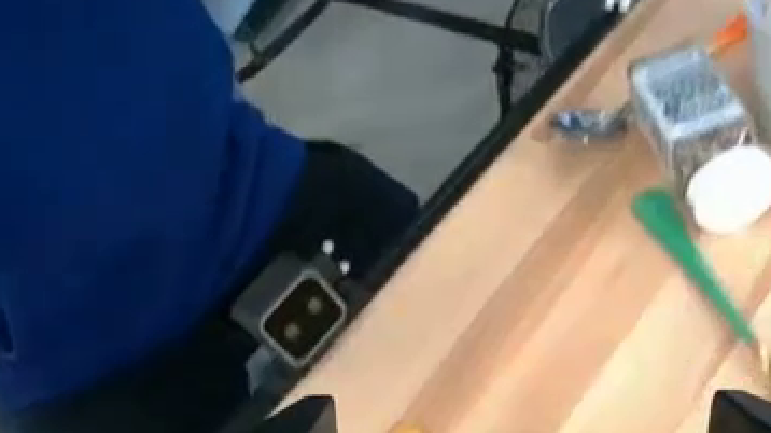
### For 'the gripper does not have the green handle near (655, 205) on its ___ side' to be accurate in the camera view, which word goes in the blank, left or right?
left

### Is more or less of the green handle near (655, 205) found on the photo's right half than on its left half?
more

